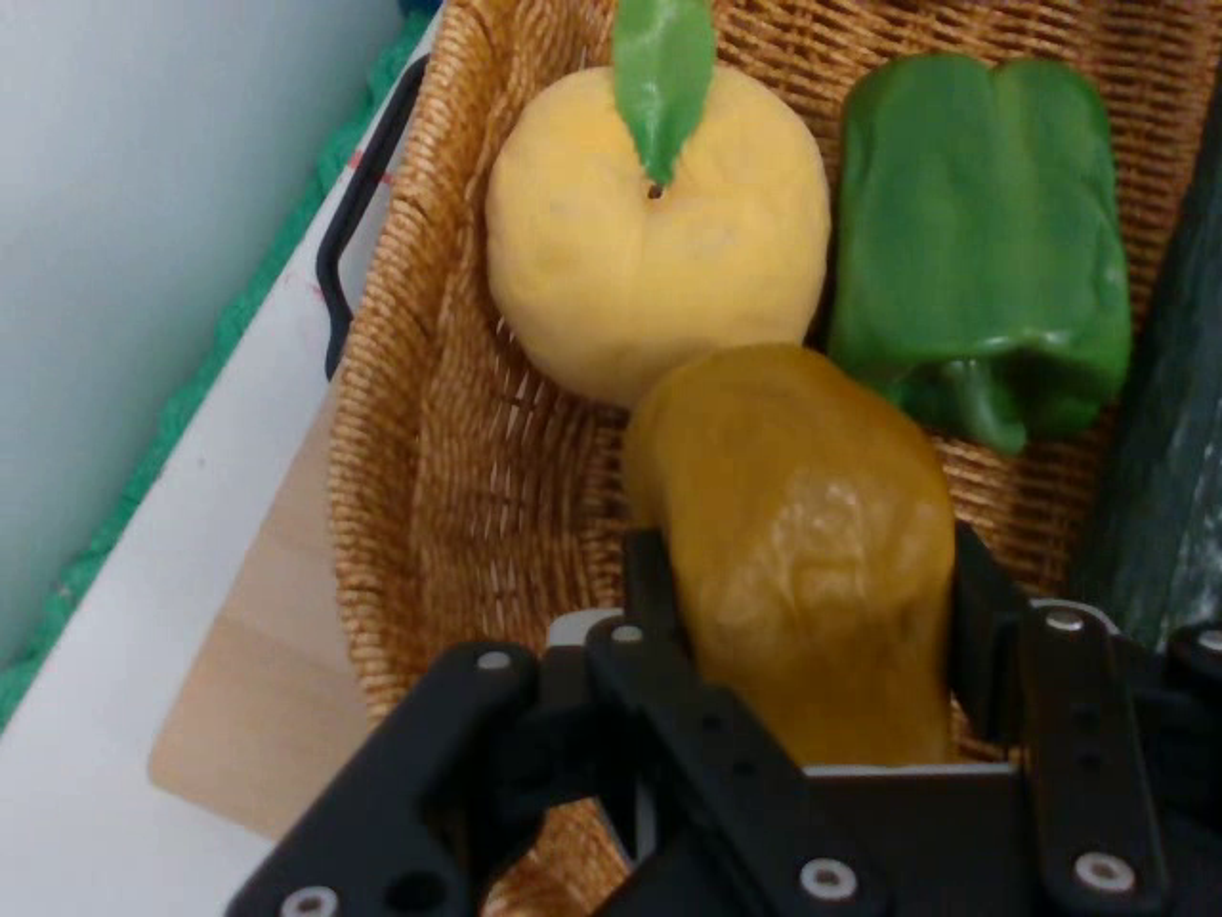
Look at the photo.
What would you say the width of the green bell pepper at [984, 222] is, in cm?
6.0 centimetres
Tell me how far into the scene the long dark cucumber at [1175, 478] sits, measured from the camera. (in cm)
24.8 centimetres
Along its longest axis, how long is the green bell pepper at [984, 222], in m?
0.085 metres
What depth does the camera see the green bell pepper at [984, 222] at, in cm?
24.9 centimetres
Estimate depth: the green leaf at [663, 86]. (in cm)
25.3 centimetres
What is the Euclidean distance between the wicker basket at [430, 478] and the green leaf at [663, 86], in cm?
10.3 centimetres
